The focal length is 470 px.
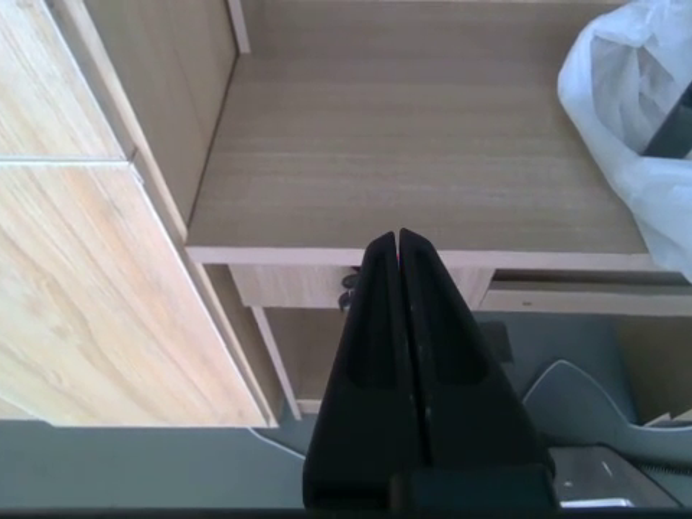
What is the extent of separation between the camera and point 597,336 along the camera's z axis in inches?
46.56

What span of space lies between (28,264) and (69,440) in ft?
2.446

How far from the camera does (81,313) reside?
57.5 cm

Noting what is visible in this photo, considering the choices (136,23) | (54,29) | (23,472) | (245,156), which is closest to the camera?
(54,29)

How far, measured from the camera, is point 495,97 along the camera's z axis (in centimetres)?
59.6

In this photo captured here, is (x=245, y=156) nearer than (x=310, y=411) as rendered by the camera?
Yes

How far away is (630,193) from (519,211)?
0.105 meters

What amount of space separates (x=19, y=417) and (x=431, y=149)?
0.953m

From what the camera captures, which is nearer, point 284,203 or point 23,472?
point 284,203

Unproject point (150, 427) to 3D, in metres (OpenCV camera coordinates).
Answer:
(-0.444, 0.382, 1.067)

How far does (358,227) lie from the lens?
47.7cm

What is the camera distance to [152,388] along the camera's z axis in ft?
2.597

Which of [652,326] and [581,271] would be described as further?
[652,326]

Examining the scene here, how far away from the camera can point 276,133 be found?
1.822ft

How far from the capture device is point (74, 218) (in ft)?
1.409

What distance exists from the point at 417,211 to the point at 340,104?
190 mm

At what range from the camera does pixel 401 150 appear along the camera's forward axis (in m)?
0.540

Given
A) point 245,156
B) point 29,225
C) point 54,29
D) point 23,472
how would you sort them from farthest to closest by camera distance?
point 23,472 > point 245,156 > point 29,225 > point 54,29

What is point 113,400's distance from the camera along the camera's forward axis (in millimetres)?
838

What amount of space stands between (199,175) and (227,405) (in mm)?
512

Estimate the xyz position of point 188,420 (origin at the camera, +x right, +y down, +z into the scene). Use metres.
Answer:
(-0.316, 0.321, 0.940)

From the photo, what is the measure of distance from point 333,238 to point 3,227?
1.011 ft

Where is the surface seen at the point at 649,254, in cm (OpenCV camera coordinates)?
(29.9, -0.5, 46.0)
